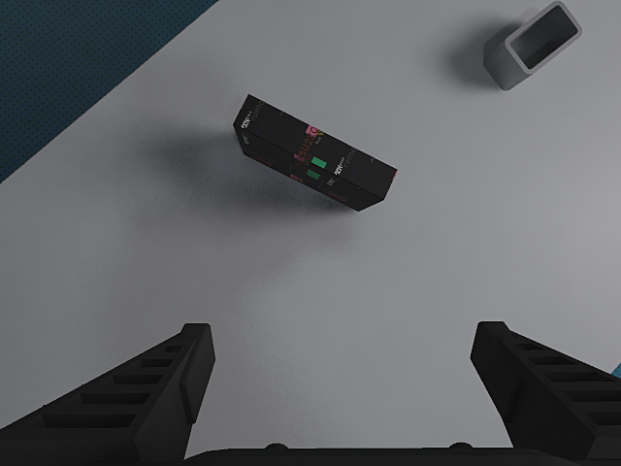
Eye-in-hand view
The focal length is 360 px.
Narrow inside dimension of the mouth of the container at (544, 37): 3.1 centimeters
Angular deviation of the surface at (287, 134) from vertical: 90 degrees
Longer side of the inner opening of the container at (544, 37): 6.1 centimeters
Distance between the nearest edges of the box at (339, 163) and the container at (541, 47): 16.4 centimeters
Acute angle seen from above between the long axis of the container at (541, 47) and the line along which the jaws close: 38 degrees
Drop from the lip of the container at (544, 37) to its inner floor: 3.0 centimeters
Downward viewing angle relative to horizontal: 84 degrees
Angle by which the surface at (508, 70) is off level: 90 degrees
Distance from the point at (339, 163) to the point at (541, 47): 26.6 centimeters
